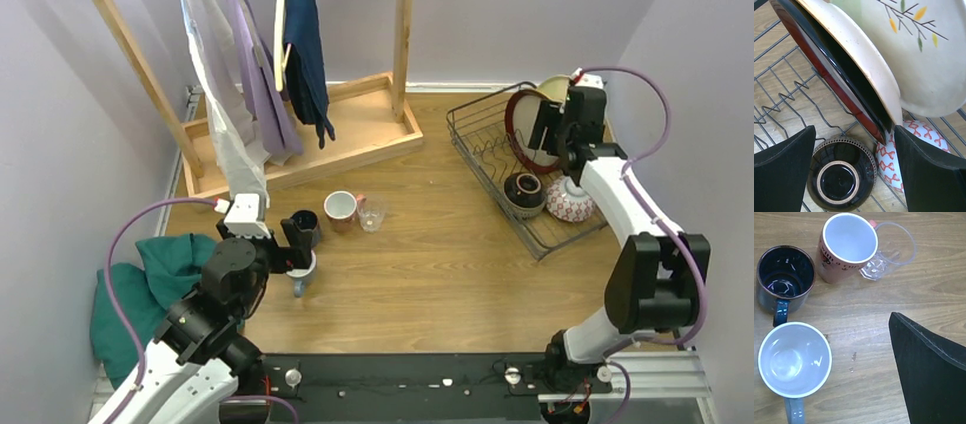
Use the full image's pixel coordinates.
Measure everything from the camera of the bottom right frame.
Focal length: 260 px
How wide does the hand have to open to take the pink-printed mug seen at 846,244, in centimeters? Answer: Approx. 7.9 centimeters.
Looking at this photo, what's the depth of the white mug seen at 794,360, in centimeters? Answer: Approx. 31.2 centimeters.
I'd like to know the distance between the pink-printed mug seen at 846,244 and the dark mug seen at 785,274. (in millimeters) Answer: Approx. 92 millimeters.
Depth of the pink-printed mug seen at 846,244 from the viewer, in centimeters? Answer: Approx. 35.3 centimeters.
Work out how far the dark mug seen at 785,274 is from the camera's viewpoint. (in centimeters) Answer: Approx. 33.7 centimeters.
